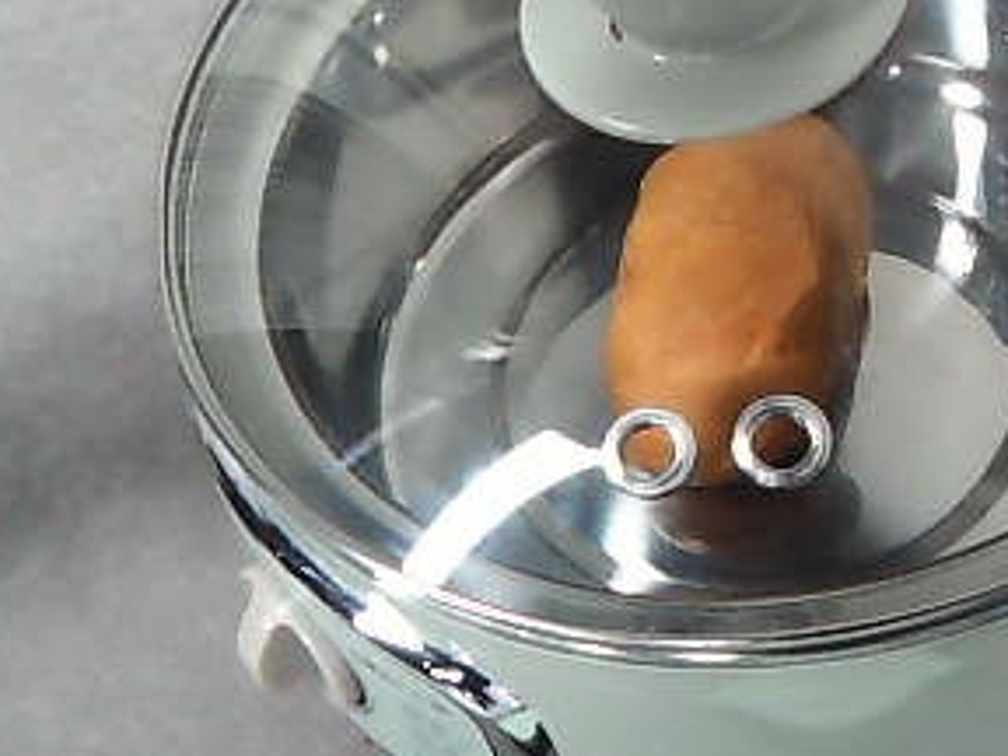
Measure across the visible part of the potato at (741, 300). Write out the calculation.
Actual span ≈ 5.7 cm
Endpoints: (616, 294), (864, 306)
Apparent span = √((864 - 616)² + (306 - 294)²) = 248 px
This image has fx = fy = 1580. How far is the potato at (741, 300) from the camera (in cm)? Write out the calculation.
Depth = focal length × actual span / apparent span = 1580 × 5.7 / 248 = 36.3 cm
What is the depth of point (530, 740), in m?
0.313
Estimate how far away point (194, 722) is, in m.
0.442
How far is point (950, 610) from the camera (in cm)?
25.9
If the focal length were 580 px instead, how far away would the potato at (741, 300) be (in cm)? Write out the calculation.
Depth = focal length × actual span / apparent span = 580 × 5.7 / 248 = 13.3 cm
